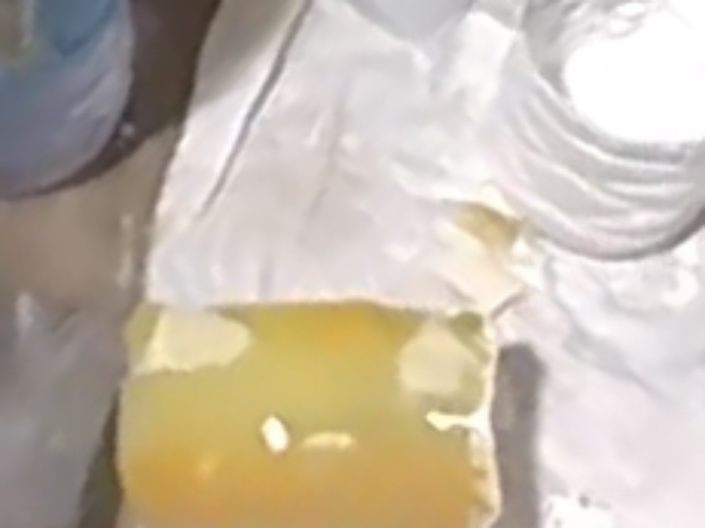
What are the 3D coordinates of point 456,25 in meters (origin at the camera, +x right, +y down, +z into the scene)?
(0.029, -0.068, 0.556)

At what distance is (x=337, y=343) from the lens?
1.487 feet

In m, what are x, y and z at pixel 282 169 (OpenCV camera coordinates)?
(-0.019, -0.026, 0.527)

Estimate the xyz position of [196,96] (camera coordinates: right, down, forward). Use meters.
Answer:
(-0.044, -0.047, 0.542)

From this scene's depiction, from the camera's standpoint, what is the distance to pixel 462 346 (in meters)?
0.460

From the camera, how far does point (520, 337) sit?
1.677 feet

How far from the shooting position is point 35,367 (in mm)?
464

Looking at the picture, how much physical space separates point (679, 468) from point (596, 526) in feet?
0.086

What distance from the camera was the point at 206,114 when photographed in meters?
0.538

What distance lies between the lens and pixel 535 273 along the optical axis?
52.3 cm

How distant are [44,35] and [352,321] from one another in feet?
0.325

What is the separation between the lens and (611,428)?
1.646 ft

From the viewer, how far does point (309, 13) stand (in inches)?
21.75

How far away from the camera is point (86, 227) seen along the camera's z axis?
0.520 meters
